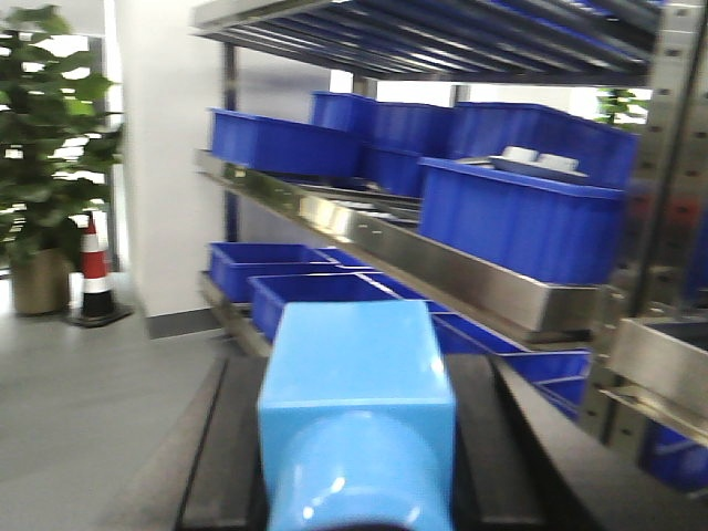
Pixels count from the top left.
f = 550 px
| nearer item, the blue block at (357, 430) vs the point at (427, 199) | the blue block at (357, 430) |
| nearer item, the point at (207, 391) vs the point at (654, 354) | the point at (207, 391) |
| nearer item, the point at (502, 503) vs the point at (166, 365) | the point at (502, 503) |
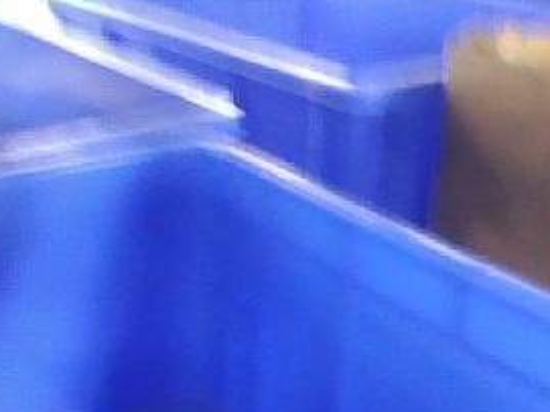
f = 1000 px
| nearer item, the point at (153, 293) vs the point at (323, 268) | the point at (323, 268) |
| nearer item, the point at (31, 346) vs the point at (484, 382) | the point at (484, 382) |
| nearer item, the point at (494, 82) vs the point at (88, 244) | the point at (88, 244) |
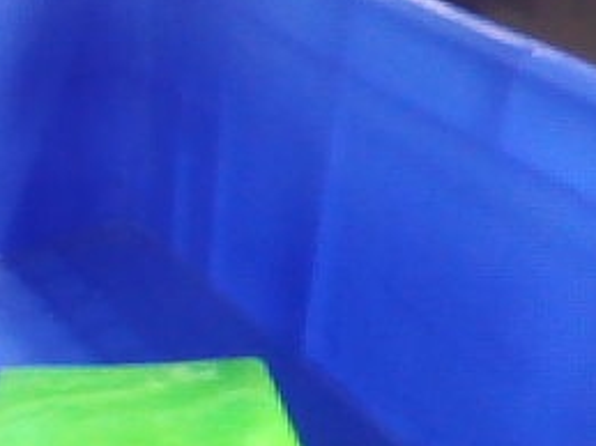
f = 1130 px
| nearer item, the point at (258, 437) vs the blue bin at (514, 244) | the point at (258, 437) |
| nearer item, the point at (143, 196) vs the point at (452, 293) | the point at (452, 293) |
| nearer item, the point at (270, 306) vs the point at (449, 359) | the point at (449, 359) |
